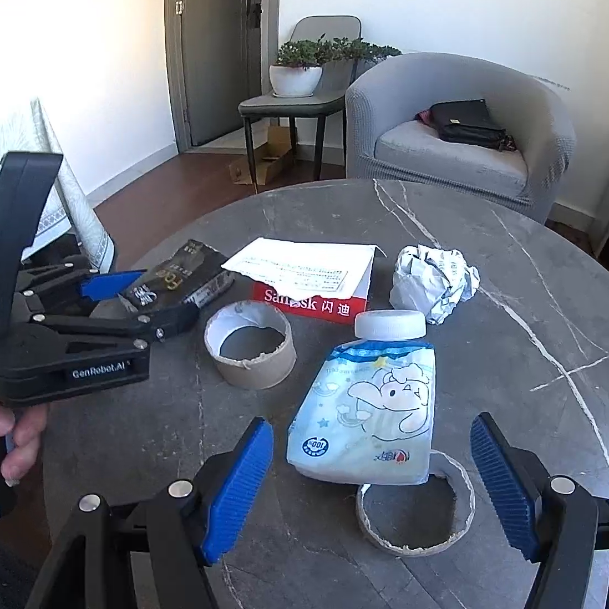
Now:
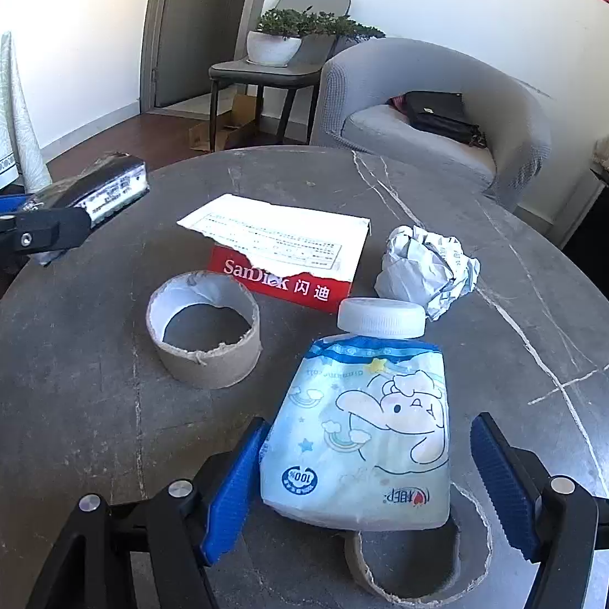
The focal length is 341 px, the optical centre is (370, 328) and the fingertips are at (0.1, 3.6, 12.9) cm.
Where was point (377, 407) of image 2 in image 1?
[377, 393]
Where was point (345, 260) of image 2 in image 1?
[348, 283]
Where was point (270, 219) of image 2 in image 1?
[293, 256]
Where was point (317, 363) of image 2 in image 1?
[335, 363]
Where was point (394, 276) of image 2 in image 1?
[402, 290]
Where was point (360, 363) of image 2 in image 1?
[368, 361]
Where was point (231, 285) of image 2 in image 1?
[269, 310]
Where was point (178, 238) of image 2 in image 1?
[226, 275]
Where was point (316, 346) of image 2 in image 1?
[336, 351]
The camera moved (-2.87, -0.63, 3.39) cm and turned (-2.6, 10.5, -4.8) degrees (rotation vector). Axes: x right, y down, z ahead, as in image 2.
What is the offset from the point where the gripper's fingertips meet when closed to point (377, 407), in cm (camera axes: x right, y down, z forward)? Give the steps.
Same point in image 1: (377, 393)
Lens distortion: small
Corrected for the turn = (377, 393) rotated by (2.6, -10.5, 4.8) degrees = (309, 376)
Parallax in x = 309 − 377 = -68 px
Pixels from centre = 309 − 370 = -61 px
Depth = (focal length × move right − pixels from centre × move ahead) ÷ parallax = (341 × (-2.87) − (-61) × 3.39) ÷ (-68) = (-978.67 − (-206.79)) ÷ (-68) = -771.88 ÷ (-68) = 11.4 cm
Right of the camera = (x − centre x) × depth ÷ focal length = (377 − 370) × 11.4 ÷ 341 = 0.2 cm
Down from the camera = (y − centre y) × depth ÷ focal length = (407 − 328) × 11.4 ÷ 341 = 2.6 cm
Offset = (right, down, depth) − fingertips = (0.2, 2.6, 11.4) − (0.1, 3.6, 12.9) = (0.1, -1.0, -1.5) cm
If I closed now, would that point be between the fingertips? maybe
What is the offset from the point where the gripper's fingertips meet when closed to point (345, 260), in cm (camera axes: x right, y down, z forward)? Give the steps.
Same point in image 1: (348, 283)
Lens distortion: small
Corrected for the turn = (348, 283) rotated by (2.6, -10.5, 4.8) degrees = (288, 261)
Parallax in x = 288 − 345 = -57 px
Pixels from centre = 288 − 370 = -82 px
Depth = (focal length × move right − pixels from centre × move ahead) ÷ parallax = (341 × (-2.87) − (-82) × 3.39) ÷ (-57) = (-978.67 − (-277.98)) ÷ (-57) = -700.69 ÷ (-57) = 12.3 cm
Right of the camera = (x − centre x) × depth ÷ focal length = (345 − 370) × 12.3 ÷ 341 = -0.9 cm
Down from the camera = (y − centre y) × depth ÷ focal length = (260 − 328) × 12.3 ÷ 341 = -2.5 cm
Offset = (right, down, depth) − fingertips = (-0.9, -2.5, 12.3) − (0.1, 3.6, 12.9) = (-1.0, -6.1, -0.6) cm
If I closed now, would that point be between the fingertips? no
